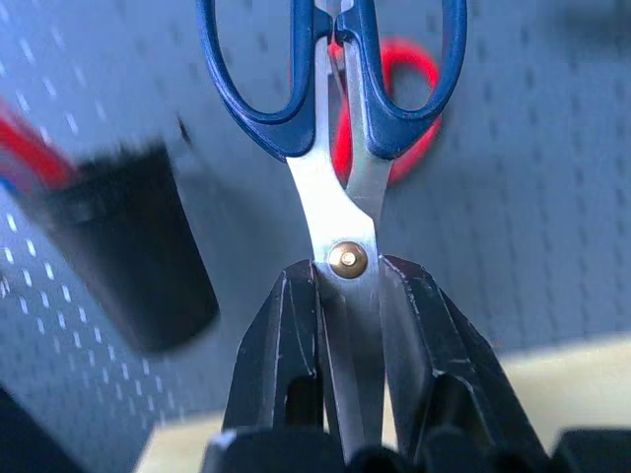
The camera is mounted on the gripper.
Please report the distance between the lens and the surface at column 612, row 299. (in centimetres) Round it. I'd say 33 cm.
What's the depth to the surface at column 33, row 89, in centimetres? Round it. Roughly 27 cm.
The surface at column 196, row 96 or the surface at column 309, row 26: which one is farther away from the camera? Probably the surface at column 196, row 96.
Tell me if the surface at column 616, row 294 is beyond 20 cm from the camera. yes
